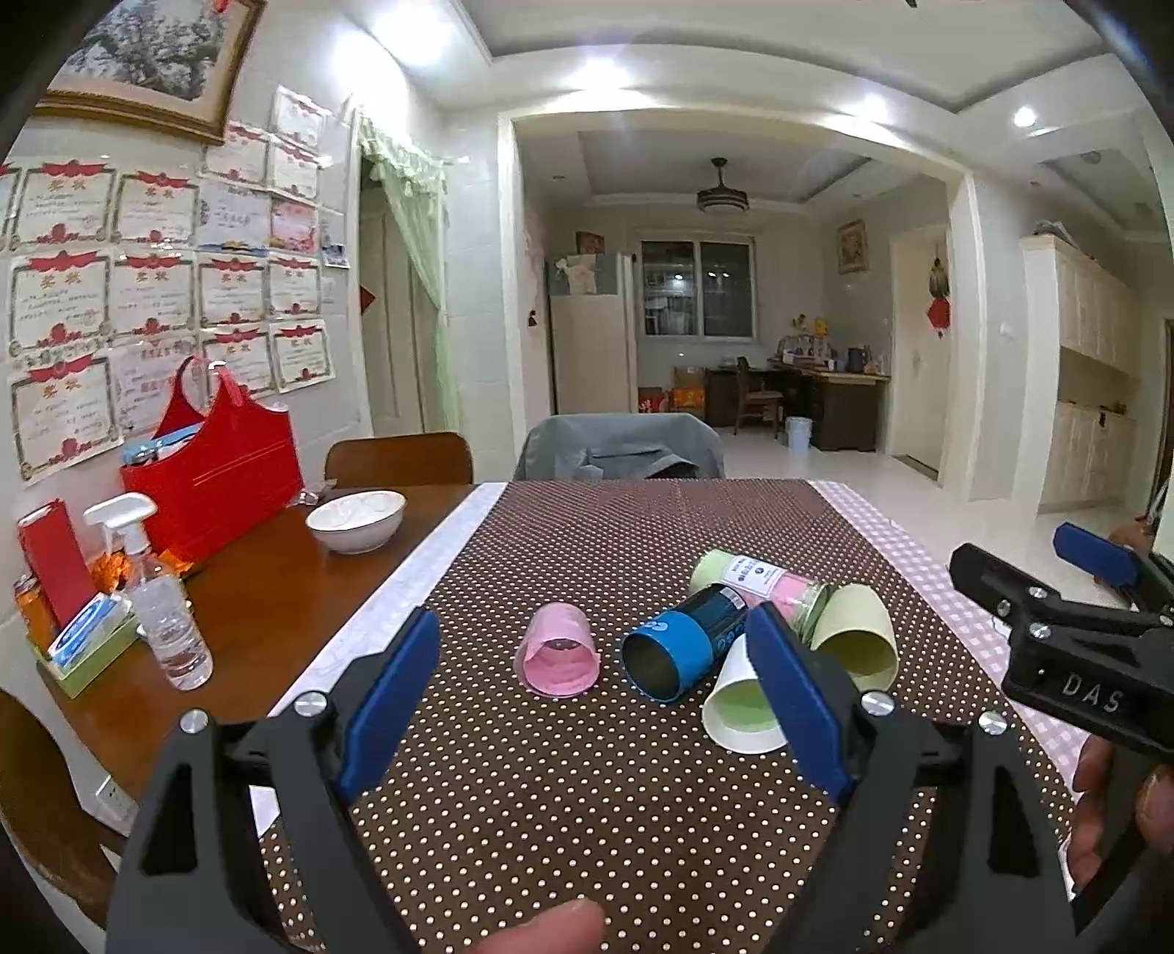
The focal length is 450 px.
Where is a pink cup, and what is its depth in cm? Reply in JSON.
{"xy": [557, 652], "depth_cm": 36.4}
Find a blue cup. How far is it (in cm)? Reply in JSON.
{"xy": [678, 644], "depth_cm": 33.1}
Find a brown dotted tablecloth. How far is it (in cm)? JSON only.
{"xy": [587, 792], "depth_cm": 26.3}
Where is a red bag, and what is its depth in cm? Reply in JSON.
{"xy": [213, 478], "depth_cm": 63.0}
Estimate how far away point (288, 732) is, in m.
0.061
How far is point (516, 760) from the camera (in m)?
0.292
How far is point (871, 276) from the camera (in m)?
3.441
